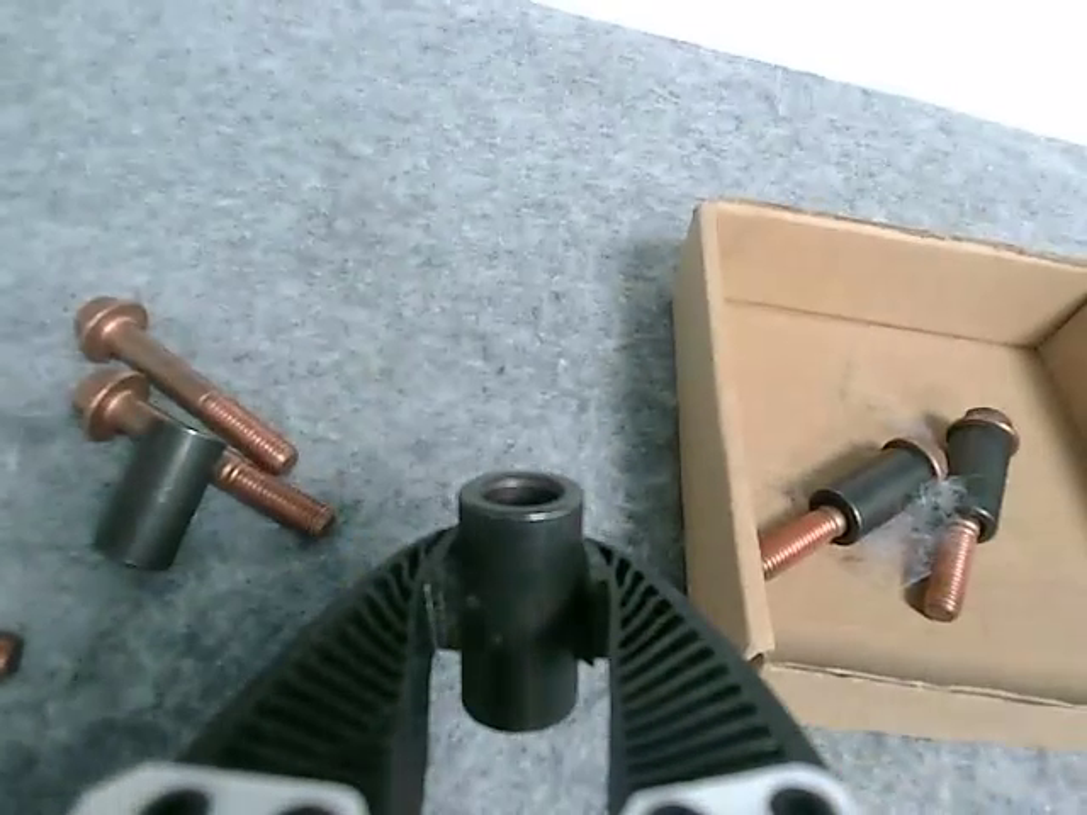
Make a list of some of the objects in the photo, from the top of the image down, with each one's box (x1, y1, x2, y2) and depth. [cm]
- cardboard box: [674, 202, 1087, 747]; 27.2 cm
- copper bolt: [75, 297, 297, 474]; 21.1 cm
- copper bolt: [73, 368, 335, 537]; 19.7 cm
- copper bolt: [759, 506, 848, 579]; 20.5 cm
- copper bolt: [922, 518, 980, 621]; 20.7 cm
- copper bolt: [0, 632, 24, 681]; 16.4 cm

